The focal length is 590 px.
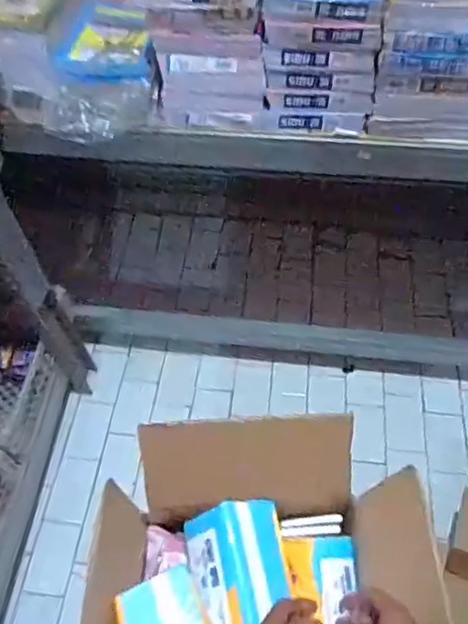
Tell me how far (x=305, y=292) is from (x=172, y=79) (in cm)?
96.5

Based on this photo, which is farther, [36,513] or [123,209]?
[123,209]

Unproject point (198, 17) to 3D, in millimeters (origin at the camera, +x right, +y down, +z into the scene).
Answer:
(-51, -416, 801)

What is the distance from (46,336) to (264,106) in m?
0.74

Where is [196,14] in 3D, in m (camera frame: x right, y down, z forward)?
(-0.053, -0.419, 0.797)

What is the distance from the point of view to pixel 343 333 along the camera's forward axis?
1.64 metres

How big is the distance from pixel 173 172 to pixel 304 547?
1265 millimetres

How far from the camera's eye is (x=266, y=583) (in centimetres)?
66.6

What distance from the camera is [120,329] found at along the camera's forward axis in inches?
63.56

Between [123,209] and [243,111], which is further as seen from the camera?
[123,209]

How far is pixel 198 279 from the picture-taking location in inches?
69.87

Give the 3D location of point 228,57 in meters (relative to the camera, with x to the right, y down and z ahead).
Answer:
(-0.008, -0.375, 0.839)

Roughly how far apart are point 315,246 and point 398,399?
1.684ft

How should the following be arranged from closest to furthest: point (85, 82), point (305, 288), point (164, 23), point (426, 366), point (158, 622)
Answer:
point (158, 622), point (164, 23), point (85, 82), point (426, 366), point (305, 288)

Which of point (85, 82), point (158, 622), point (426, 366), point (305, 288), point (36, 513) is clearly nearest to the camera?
point (158, 622)

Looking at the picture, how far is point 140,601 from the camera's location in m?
0.62

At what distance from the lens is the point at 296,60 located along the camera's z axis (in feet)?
2.74

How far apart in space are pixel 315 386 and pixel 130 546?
2.941 feet

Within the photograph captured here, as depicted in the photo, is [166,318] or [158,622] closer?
[158,622]

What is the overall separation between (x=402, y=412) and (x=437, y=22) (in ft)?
3.20

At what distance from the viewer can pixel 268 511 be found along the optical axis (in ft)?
2.38

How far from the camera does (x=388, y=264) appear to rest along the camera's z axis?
1.69 metres

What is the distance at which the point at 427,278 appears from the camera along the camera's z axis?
1.66 metres
